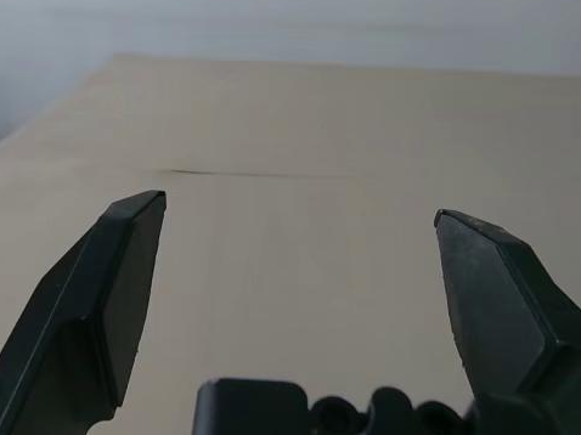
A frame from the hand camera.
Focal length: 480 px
Q: Quick one: the spot at pixel x=362, y=423 nearer the lens than the spot at pixel x=169, y=13?
A: yes
Q: depth of the spot at pixel x=365, y=29
I need it in inches.
A: 42
Q: How much farther than the spot at pixel x=198, y=264 is the spot at pixel x=3, y=52 from the camera in inches?
A: 36
Q: Next, the distance between the spot at pixel x=365, y=29 and the spot at pixel x=198, y=264. I need it in inches.
A: 35
Q: How long would a straight line from the spot at pixel x=51, y=147 to the spot at pixel x=16, y=428 be in inches?
A: 20
Q: Camera-wise, the spot at pixel x=16, y=428 or the spot at pixel x=51, y=147, which is closer?
A: spot at pixel x=16, y=428
